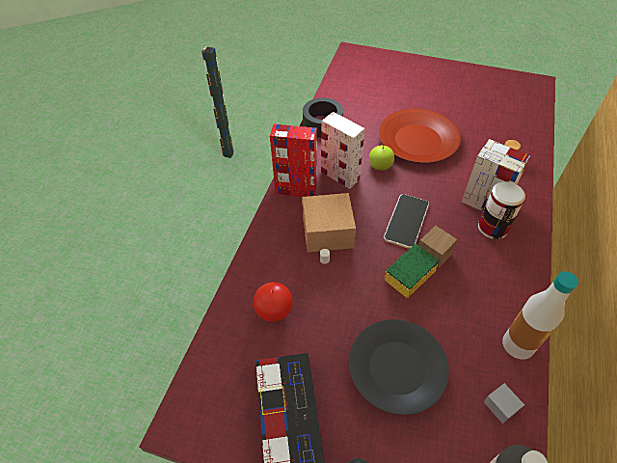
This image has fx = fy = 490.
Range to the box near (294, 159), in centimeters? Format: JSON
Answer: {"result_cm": 107.6}
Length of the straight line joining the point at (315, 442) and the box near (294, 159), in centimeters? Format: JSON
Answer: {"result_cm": 57.4}
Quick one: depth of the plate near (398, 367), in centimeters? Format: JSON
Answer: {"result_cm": 90.6}
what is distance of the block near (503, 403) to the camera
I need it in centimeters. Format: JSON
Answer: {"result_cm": 83.6}
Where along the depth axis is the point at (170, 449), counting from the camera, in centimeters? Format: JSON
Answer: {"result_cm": 82.6}
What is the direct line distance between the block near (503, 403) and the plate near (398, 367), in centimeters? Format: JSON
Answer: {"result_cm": 18.5}
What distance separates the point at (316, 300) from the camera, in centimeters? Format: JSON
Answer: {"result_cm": 99.8}
